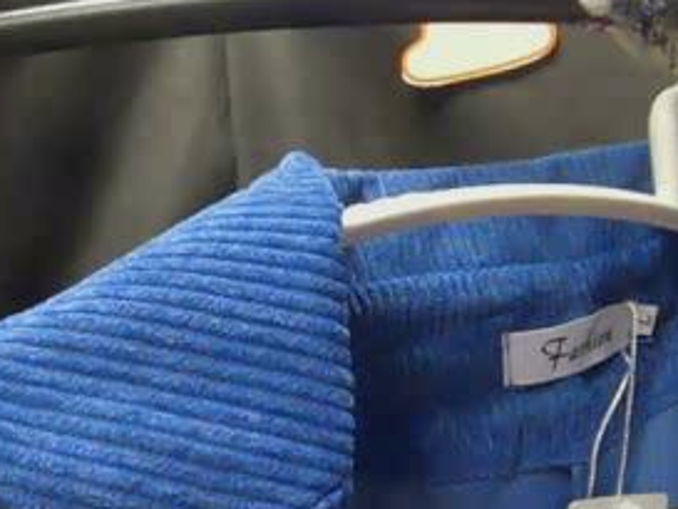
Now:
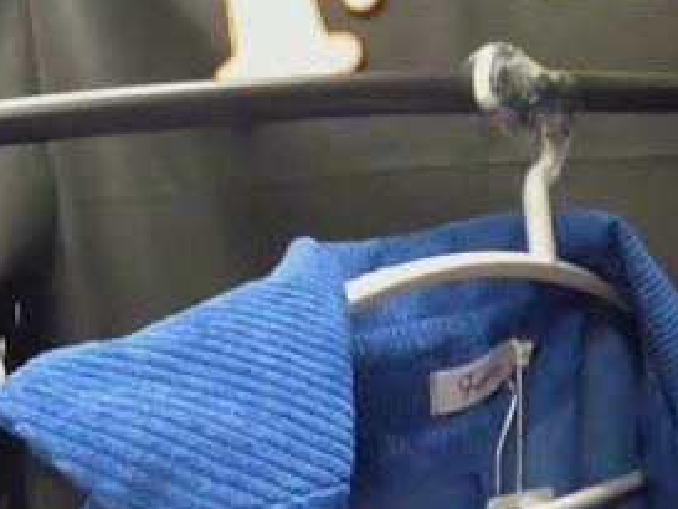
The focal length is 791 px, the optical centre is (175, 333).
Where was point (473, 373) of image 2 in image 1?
[565, 337]
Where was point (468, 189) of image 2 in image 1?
hidden
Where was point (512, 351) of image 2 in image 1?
[628, 315]
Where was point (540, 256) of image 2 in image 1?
[666, 199]
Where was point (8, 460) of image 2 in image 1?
hidden
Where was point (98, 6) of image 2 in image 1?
out of view
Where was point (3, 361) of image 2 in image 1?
hidden
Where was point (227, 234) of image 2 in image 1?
hidden
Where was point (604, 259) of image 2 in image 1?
out of view
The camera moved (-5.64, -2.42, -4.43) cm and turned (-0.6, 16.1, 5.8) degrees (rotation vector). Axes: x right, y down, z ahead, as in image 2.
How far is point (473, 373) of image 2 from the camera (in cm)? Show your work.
In image 1: (565, 337)
Lens distortion: too large to triangulate
Estimated depth: about 25.3 cm
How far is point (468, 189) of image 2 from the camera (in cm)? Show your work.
In image 1: hidden, so can't triangulate
Estimated depth: about 72.3 cm
